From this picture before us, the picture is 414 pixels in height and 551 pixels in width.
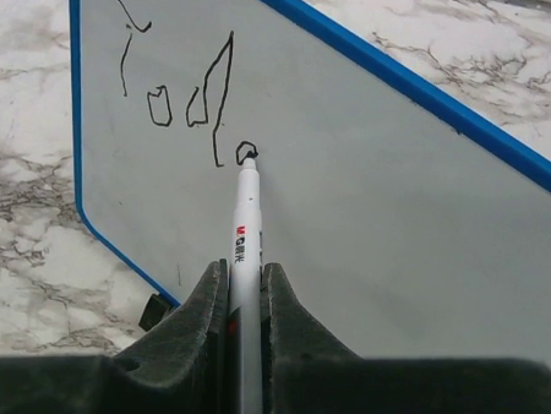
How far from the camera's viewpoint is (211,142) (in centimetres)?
20.1

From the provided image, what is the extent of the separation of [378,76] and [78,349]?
10.10 inches

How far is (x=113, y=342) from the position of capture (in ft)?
0.999

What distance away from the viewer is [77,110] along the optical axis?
0.808ft

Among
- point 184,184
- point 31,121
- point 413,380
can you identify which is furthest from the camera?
point 31,121

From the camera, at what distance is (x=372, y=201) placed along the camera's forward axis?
0.169 m

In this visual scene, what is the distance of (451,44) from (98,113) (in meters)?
0.352

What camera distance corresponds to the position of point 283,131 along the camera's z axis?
0.576ft

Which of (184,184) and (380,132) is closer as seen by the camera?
(380,132)

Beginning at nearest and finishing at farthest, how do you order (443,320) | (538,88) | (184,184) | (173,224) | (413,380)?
1. (413,380)
2. (443,320)
3. (184,184)
4. (173,224)
5. (538,88)

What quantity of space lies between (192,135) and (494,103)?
32.7cm

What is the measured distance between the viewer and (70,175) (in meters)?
0.352

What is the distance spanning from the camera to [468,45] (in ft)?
1.501

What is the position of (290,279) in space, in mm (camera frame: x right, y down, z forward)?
(7, 33, 220)

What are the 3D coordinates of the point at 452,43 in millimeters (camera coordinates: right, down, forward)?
(168, -155, 457)

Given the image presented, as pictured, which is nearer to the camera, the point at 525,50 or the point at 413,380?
the point at 413,380

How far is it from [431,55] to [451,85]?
36mm

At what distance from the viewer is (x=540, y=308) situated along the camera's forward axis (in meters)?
0.153

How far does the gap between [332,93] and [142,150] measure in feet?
0.373

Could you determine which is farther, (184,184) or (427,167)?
(184,184)

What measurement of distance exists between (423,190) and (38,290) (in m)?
0.266

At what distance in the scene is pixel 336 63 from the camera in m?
0.148

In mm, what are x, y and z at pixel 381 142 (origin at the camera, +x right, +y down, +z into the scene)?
(34, -20, 154)
